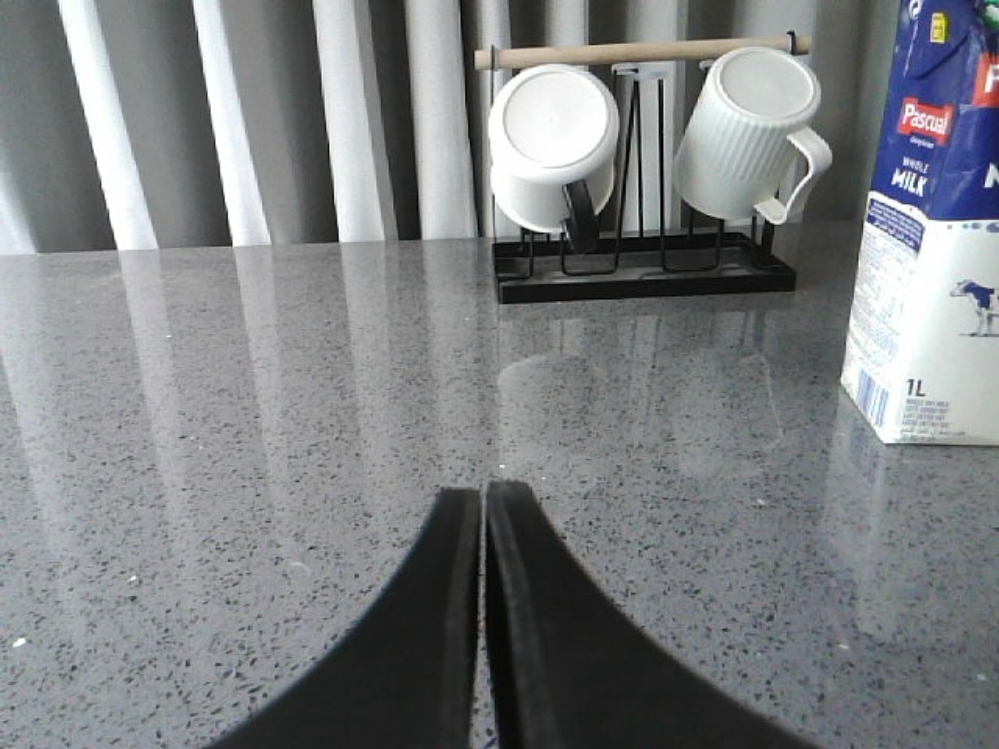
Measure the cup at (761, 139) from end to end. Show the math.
Real size ≈ 9.8 cm
Endpoints: (693, 112), (827, 166)
Size in pixels = √((827 - 693)² + (166 - 112)²) = 144 px
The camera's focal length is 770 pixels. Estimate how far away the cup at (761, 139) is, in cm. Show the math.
Distance = focal length × real size / size in pixels = 770 × 9.8 / 144 = 52.4 cm
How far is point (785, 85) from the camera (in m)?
0.518
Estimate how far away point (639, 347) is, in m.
0.487
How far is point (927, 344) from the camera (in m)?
0.332
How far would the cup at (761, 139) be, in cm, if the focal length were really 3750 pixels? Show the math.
Distance = focal length × real size / size in pixels = 3750 × 9.8 / 144 = 255.2 cm
